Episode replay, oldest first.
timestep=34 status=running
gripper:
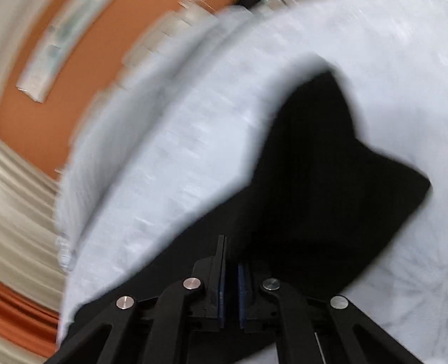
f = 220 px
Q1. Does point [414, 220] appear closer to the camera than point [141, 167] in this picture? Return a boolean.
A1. true

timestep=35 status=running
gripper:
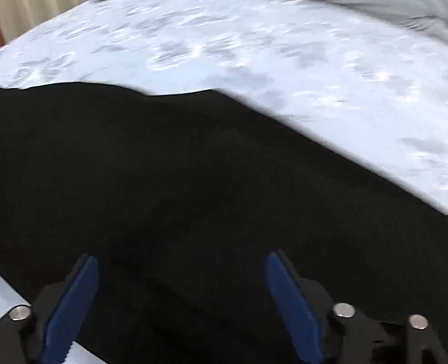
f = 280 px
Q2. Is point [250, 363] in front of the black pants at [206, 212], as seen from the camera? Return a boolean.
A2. true

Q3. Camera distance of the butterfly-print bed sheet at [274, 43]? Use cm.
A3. roughly 41.2 centimeters

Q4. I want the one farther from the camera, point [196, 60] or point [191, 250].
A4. point [196, 60]

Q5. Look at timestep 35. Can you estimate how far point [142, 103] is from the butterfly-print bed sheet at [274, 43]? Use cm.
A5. roughly 27.6 centimeters

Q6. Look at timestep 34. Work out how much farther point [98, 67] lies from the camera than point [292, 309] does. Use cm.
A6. roughly 148.3 centimeters

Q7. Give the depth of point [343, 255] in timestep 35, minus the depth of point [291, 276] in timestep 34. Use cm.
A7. 5.1 centimeters

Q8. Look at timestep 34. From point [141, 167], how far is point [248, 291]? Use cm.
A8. roughly 56.7 centimeters

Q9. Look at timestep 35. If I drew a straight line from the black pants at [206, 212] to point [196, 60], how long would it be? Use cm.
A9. roughly 26.5 centimeters

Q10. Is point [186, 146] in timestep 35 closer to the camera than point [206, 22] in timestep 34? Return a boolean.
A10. true

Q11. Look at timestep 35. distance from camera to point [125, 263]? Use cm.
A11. roughly 15.4 centimeters

